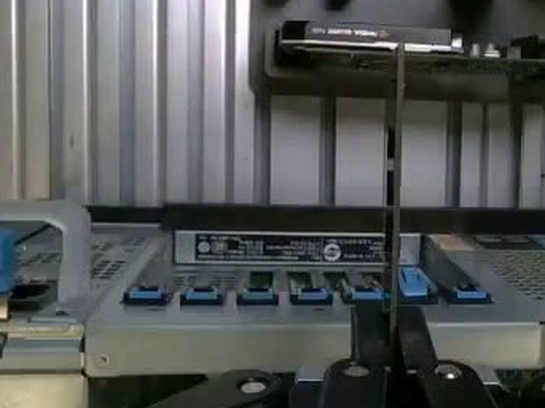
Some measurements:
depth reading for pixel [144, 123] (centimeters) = 37
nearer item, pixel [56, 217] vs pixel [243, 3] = pixel [56, 217]
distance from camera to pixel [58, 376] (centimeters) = 22
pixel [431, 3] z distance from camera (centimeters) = 36
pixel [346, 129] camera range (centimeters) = 38
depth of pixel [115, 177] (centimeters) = 38
